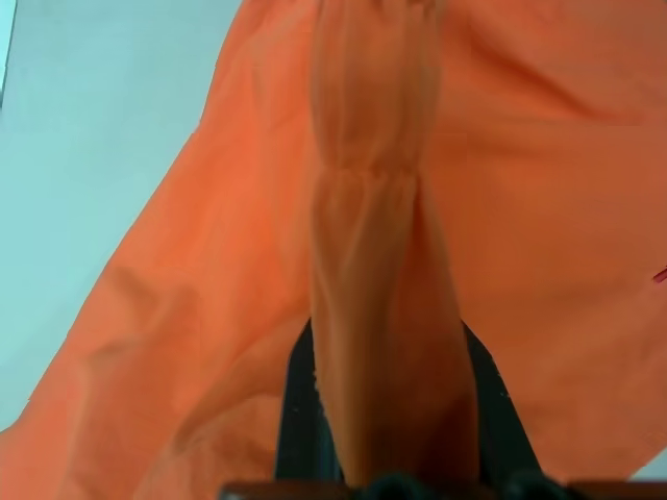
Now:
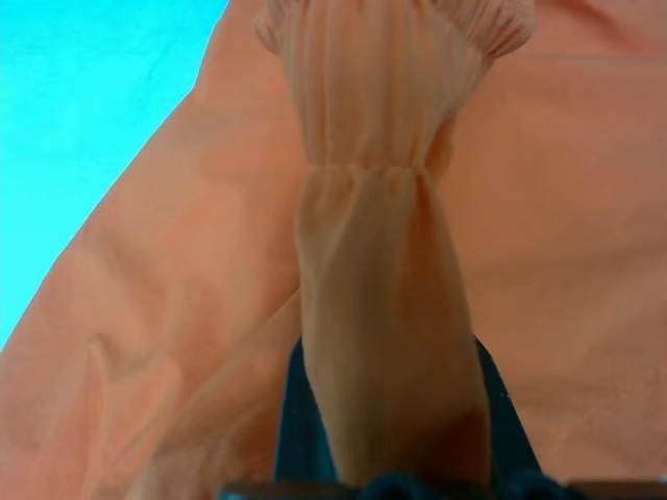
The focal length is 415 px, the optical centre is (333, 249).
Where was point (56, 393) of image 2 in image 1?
[109, 319]
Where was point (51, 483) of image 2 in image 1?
[102, 385]
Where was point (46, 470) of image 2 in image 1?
[99, 375]
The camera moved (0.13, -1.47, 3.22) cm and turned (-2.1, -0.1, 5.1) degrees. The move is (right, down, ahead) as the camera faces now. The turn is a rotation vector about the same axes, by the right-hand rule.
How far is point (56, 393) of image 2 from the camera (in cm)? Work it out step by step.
Same point in image 1: (109, 319)
Lens distortion: small
With the camera's turn undone = (109, 319) rotated by (2.1, 0.1, -5.1) degrees = (118, 323)
Disparity in y = 323 − 393 = -70 px
Pixels from centre = 323 − 249 = 74 px
Depth = (focal length × move down − pixels from centre × move ahead) / disparity = (415 × (-1.47) − 74 × 3.22) / (-70) = (-610.05 − 238.28) / (-70) = -848.33 / (-70) = 12.1 cm
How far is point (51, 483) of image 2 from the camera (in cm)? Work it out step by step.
Same point in image 1: (102, 385)
Lens distortion: small
With the camera's turn undone = (102, 385) rotated by (2.1, 0.1, -5.1) degrees = (118, 388)
Disparity in y = 388 − 483 = -95 px
Pixels from centre = 388 − 249 = 139 px
Depth = (focal length × move down − pixels from centre × move ahead) / disparity = (415 × (-1.47) − 139 × 3.22) / (-95) = (-610.05 − 447.58) / (-95) = -1057.63 / (-95) = 11.1 cm
